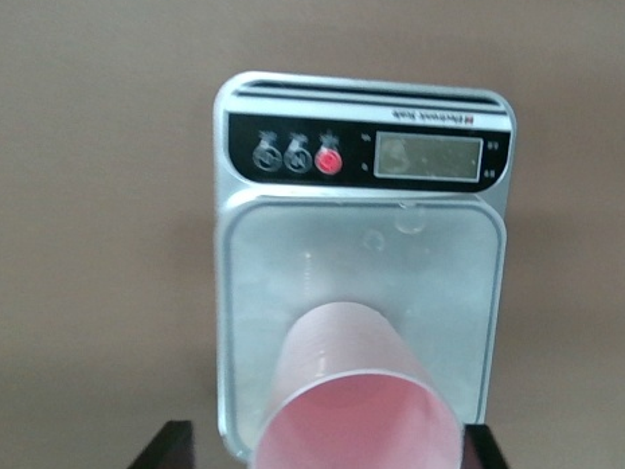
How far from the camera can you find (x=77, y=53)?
0.252 metres

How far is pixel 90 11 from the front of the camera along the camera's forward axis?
24.7 cm

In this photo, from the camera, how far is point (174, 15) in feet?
0.819

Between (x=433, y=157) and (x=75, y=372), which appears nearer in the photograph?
(x=433, y=157)

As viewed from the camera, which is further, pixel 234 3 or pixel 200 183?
pixel 200 183

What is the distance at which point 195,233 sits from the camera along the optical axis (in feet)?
0.917

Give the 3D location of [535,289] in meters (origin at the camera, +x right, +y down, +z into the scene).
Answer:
(0.135, 0.033, 0.303)

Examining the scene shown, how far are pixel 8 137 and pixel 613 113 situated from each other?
0.312m

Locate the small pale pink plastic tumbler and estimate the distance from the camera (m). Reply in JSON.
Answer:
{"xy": [355, 440], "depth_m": 0.238}

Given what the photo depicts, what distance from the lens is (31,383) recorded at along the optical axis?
297 mm

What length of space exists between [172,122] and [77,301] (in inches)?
4.26

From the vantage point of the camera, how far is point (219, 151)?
0.251 meters

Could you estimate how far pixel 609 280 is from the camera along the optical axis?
30.5 cm

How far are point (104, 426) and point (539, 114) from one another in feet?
0.989

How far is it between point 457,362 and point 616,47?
190 mm

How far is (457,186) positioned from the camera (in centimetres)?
26.4

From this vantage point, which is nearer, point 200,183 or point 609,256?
point 200,183

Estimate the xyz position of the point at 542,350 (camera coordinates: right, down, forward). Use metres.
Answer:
(0.146, 0.073, 0.316)
